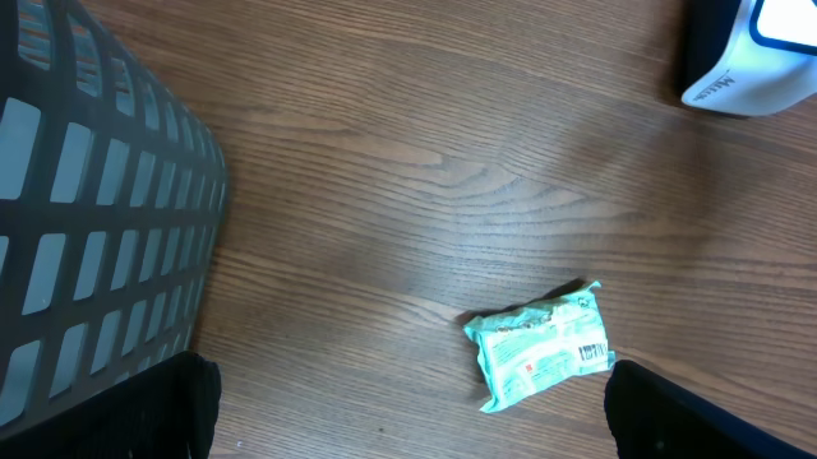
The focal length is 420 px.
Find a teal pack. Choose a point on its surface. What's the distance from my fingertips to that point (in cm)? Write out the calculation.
Where the fingertips would meet: pixel (405, 377), depth ≈ 9.5 cm
Teal pack: pixel (543, 339), depth ≈ 33.4 cm
Forward = object depth - fingertip depth = 33.4 - 9.5 = 23.9 cm
Right of the fingertips ≈ 10.8 cm
Down from the fingertips ≈ 5.4 cm
Total distance = √(forward² + right² + down²) = √(23.9² + 10.8² + 5.4²) = 26.8 cm
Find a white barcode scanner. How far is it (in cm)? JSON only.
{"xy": [749, 65], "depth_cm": 30.4}
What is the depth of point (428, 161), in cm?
35.3
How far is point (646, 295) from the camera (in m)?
0.364
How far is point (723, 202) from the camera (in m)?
0.368
